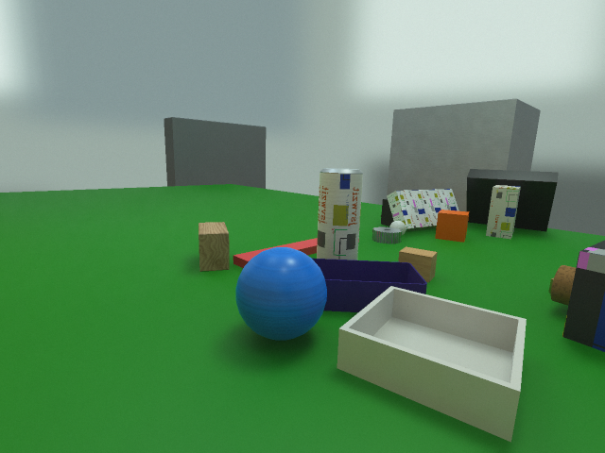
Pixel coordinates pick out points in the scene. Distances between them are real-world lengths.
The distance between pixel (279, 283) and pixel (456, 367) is 12.2 cm.
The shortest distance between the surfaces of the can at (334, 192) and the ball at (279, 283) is 10.9 cm.
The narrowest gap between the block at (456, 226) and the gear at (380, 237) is 7.9 cm.
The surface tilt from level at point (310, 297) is 77°.
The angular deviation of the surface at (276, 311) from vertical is 0°.
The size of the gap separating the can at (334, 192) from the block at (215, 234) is 11.3 cm.
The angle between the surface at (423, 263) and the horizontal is 90°.
